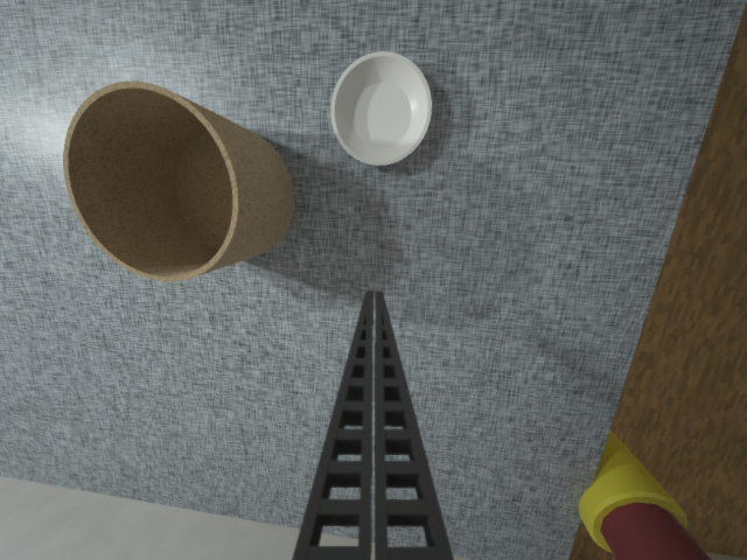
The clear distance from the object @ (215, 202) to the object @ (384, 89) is 5.5 cm.
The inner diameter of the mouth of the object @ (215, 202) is 11.6 cm.
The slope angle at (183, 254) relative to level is 89°.
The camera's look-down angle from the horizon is 74°.
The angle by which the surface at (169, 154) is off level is 89°.
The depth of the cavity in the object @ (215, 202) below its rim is 8.7 cm.
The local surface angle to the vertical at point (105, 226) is 0°.
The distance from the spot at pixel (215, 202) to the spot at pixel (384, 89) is 18.6 cm.
